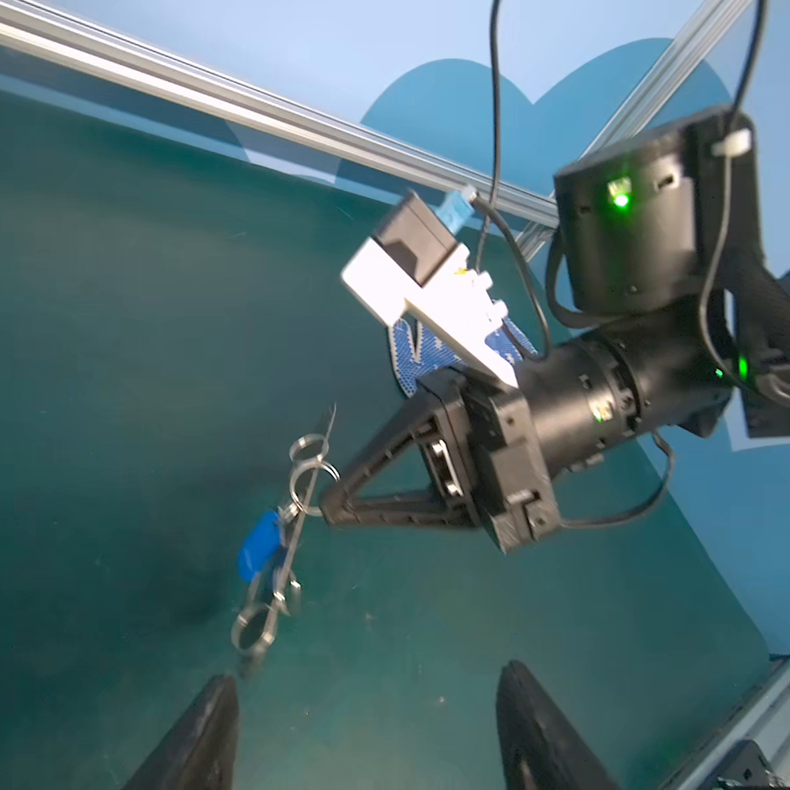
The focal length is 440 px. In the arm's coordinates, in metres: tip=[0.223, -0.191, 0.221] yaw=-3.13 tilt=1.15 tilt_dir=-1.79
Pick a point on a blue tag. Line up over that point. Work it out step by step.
Blue tag: pixel (264, 541)
Spot straight below the gripper: (185, 756)
Offset right in the image ≈ 0.007 m
Offset up in the image ≈ 0.085 m
Image right, in the arm's axes = (cos(yaw), sin(yaw)) = (cos(-3.13), sin(-3.13)) = (-1.000, -0.012)
Image up, in the arm's axes = (-sin(yaw), cos(yaw)) = (0.012, -1.000)
Move = offset right × image right + offset up × image up = 0.007 × (-1.000, -0.012) + 0.085 × (0.012, -1.000) = (-0.006, -0.085) m
Goal = tip + move = (0.223, -0.191) + (-0.006, -0.085) = (0.217, -0.276) m
Distance to move = √((-0.006)² + (-0.085)²) = 0.085 m
Lined up before moving (within 0.02 m)? 0.085 ≥ 0.02, so no
